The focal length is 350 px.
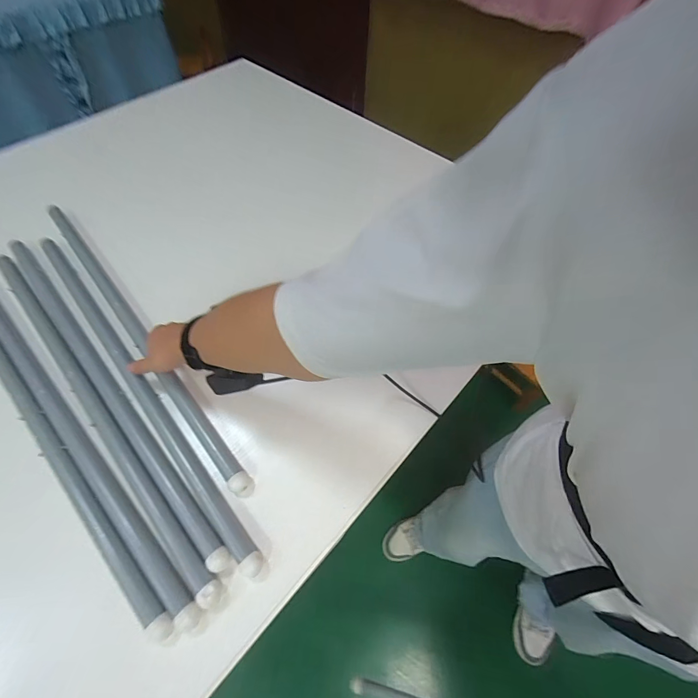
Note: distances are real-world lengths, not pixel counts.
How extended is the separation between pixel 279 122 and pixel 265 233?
0.432m

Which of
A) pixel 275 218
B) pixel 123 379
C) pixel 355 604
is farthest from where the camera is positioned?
pixel 275 218

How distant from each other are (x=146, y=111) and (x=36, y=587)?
1.273m

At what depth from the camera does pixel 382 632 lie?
1.123 m

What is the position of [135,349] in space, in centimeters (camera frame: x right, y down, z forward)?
(-35.4, 0.1, 58.1)

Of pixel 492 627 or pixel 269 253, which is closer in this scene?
pixel 492 627

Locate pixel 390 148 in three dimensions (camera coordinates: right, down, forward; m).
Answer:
(0.140, -0.678, 1.190)

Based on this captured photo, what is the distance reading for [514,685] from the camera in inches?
41.20

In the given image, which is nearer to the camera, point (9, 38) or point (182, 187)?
point (182, 187)

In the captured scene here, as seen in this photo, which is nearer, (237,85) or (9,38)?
(237,85)

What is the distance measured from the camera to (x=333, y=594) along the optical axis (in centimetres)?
113.6

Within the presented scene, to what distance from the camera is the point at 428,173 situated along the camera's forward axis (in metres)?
1.351

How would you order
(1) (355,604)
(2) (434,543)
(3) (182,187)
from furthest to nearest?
(3) (182,187)
(1) (355,604)
(2) (434,543)

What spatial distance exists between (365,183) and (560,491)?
1227 mm

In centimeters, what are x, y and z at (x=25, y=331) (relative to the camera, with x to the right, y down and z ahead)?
(-54.8, -3.0, 59.5)

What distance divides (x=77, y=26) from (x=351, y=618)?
111.09 inches

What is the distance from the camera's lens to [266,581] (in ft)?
1.429

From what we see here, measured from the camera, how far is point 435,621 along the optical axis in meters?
1.132

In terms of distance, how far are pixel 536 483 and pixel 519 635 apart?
961 mm

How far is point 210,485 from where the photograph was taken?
0.485m

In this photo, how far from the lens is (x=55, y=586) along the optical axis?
0.541 m

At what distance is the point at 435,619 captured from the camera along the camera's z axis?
3.721 ft

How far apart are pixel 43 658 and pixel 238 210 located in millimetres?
1341
